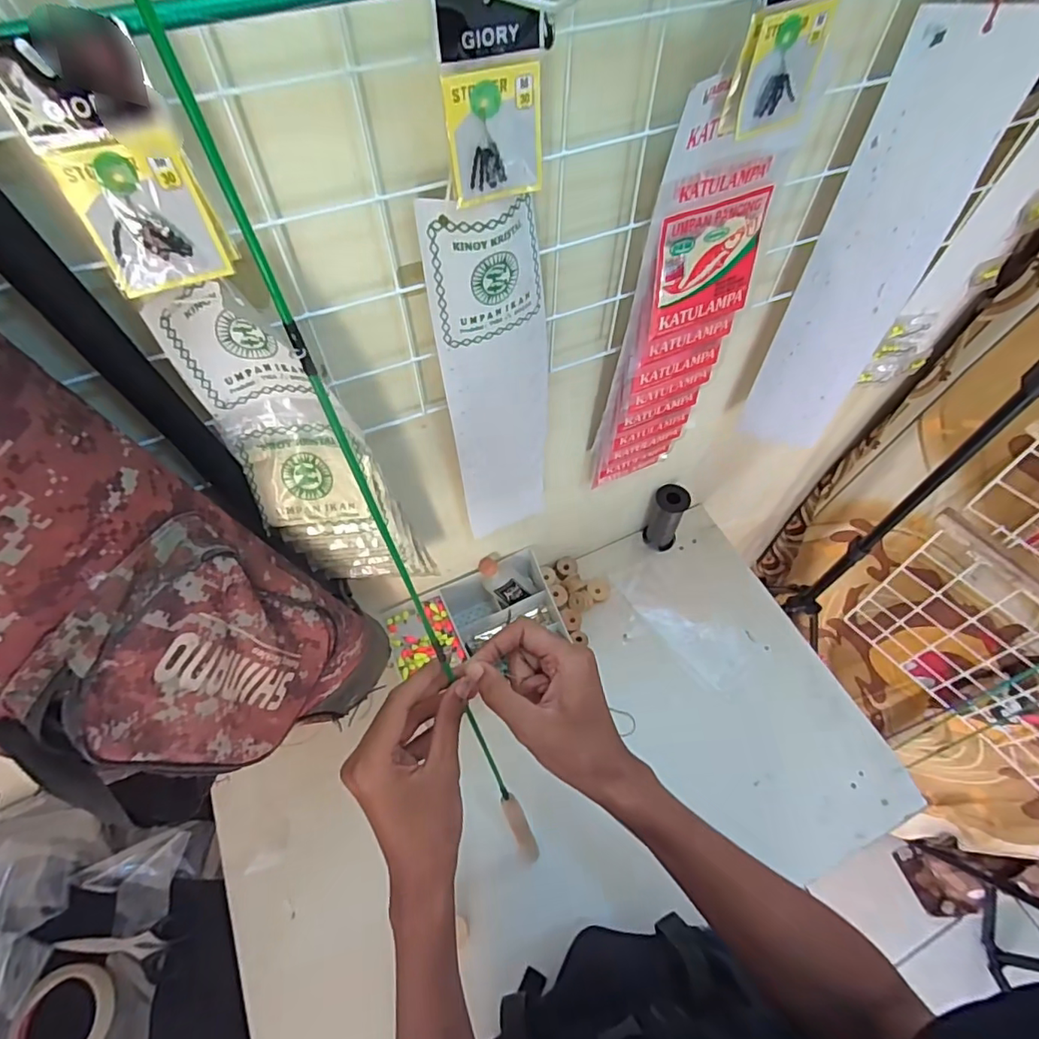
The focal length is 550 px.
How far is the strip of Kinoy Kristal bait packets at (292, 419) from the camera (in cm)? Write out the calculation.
Edge pixels: (196, 285), (376, 577)
True span ≈ 26.9 cm
Span in pixels = √((376 - 196)² + (577 - 285)²) = 343 px
Distance from the camera = focal length · true span / span in pixels = 550 · 26.9 / 343 = 43.1 cm
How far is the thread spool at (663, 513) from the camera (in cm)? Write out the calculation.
Edge pixels: (679, 485), (651, 549)
True span ≈ 10.8 cm
Span in pixels = √((679 - 651)² + (549 - 485)²) = 70 px
Distance from the camera = focal length · true span / span in pixels = 550 · 10.8 / 70 = 84.9 cm
